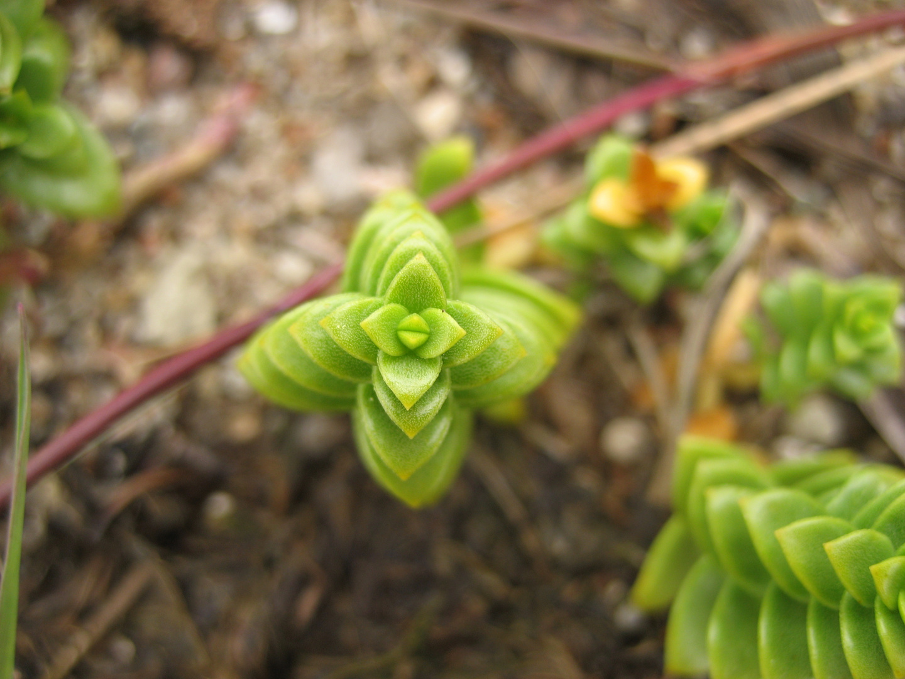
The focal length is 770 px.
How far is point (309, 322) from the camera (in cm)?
5.4
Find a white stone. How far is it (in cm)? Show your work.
Position in the image: (177, 302)
Edge pixels: (162, 345), (197, 252)
Size in pixels = sqrt((197 - 162)^2 + (345 - 252)^2) = 99 px
True size: about 1.1 cm
Depth = focal length * true size / size in pixels = 770 * 1.1 / 99 = 8.6 cm
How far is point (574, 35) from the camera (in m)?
0.09
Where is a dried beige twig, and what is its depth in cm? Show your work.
Position in the image: (701, 334)
Edge pixels: (650, 500), (753, 190)
Size in pixels = sqrt((753 - 650)^2 + (500 - 190)^2) = 327 px
True size: about 3.4 cm
Depth = focal length * true size / size in pixels = 770 * 3.4 / 327 = 8.0 cm
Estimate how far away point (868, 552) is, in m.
0.05
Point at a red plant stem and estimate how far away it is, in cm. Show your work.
Position in the image: (567, 135)
Edge pixels: (428, 205), (702, 80)
Size in pixels = sqrt((702 - 428)^2 + (205 - 80)^2) = 301 px
True size: about 3.2 cm
Depth = focal length * true size / size in pixels = 770 * 3.2 / 301 = 8.2 cm
